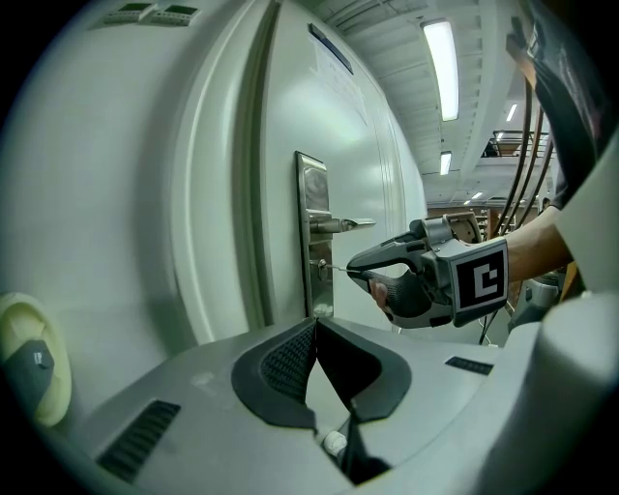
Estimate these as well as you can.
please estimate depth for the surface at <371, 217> approximately 0.454 m
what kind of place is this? An indoor industrial or workshop-like space with a high white ceiling and strip lights.
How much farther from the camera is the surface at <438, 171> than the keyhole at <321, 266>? approximately 2.275 m
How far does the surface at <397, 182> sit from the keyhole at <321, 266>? approximately 0.829 m
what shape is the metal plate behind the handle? tall, narrow rectangle
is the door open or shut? shut
